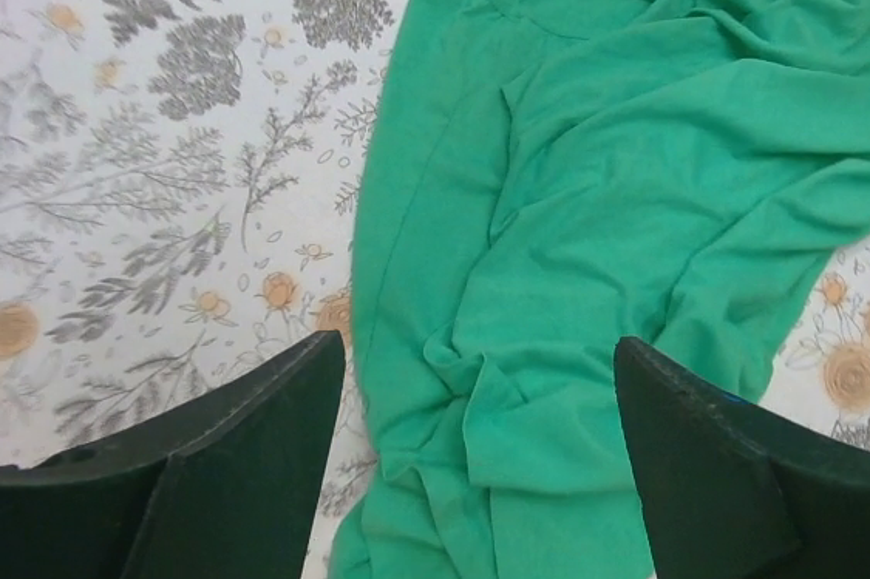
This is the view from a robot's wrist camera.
**How far must I push the gripper forward so the fingertips line up with the soft green shirt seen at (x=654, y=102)?**
21.8 cm.

**Where does the soft green shirt sit laterally compared with the fingertips?**
9.9 cm right.

